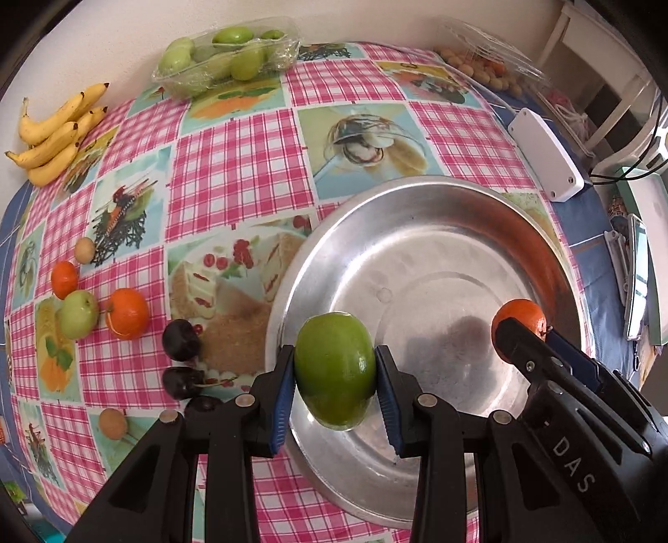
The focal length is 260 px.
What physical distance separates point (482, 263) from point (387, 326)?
0.302 ft

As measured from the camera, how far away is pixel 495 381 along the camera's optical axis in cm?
15.2

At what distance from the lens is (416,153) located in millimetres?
200

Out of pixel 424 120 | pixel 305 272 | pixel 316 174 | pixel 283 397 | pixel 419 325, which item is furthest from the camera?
pixel 424 120

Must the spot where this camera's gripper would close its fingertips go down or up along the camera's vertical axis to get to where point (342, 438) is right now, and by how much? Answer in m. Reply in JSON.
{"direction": "down", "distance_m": 0.058}

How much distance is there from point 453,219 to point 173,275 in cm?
21.3

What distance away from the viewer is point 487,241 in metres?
0.174

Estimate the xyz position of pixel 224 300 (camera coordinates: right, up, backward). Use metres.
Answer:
(-0.073, -0.009, -0.162)

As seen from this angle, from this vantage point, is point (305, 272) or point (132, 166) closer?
point (305, 272)

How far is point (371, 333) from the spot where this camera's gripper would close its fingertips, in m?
0.038

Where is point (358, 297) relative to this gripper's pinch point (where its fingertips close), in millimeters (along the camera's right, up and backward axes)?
(17, 28, -33)

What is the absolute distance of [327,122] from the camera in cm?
20.4

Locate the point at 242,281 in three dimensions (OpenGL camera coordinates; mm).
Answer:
(-61, 4, -165)

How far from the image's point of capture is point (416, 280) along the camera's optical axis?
0.169 meters

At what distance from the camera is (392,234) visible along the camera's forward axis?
0.170 metres

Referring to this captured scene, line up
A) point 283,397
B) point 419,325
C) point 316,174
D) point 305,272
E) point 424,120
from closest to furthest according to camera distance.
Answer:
point 283,397 < point 305,272 < point 419,325 < point 316,174 < point 424,120

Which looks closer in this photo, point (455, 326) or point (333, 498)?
point (333, 498)

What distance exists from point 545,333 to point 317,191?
19.0cm

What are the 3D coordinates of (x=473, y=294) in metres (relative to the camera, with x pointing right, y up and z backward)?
(0.103, -0.005, -0.168)

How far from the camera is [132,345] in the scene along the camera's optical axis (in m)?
0.150

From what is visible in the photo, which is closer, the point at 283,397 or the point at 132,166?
the point at 283,397

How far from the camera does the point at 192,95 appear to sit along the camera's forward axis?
211 mm

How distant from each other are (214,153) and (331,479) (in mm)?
262

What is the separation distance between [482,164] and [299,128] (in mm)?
181

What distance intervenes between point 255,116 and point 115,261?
191mm

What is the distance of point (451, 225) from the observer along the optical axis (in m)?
0.174

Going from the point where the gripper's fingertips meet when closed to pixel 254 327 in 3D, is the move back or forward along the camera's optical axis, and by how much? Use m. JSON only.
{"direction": "forward", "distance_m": 0.028}
